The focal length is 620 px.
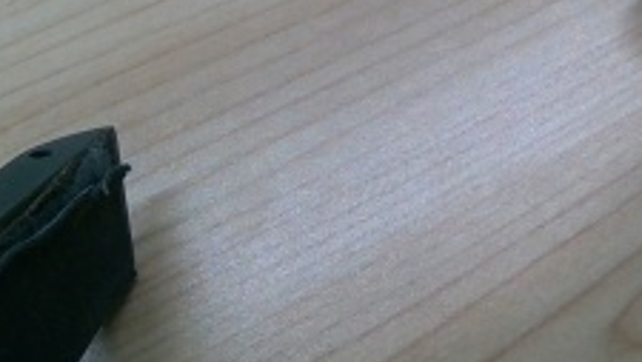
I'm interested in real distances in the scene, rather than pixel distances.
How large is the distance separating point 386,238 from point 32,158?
0.162 feet

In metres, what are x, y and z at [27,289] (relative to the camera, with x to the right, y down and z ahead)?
(-0.029, 0.010, 0.063)

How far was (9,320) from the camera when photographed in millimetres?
61

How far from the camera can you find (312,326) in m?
0.091

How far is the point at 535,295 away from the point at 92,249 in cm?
6.1

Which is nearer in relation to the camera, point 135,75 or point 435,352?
point 435,352

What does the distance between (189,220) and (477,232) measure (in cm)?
4.4

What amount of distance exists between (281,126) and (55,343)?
4.8cm

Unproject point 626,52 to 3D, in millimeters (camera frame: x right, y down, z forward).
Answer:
(54, -23, 104)

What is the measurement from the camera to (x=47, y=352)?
6.7 cm

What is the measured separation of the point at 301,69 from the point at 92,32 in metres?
0.039

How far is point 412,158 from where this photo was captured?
0.326 ft

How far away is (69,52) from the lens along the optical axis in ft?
0.365

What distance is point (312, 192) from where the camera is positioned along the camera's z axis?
0.098 m

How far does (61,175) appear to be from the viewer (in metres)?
0.070

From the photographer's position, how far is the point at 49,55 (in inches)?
4.38

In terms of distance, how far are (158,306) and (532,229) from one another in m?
0.057

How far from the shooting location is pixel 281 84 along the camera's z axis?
0.106 metres

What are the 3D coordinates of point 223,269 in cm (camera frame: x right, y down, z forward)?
(-1.4, 1.3, 9.5)
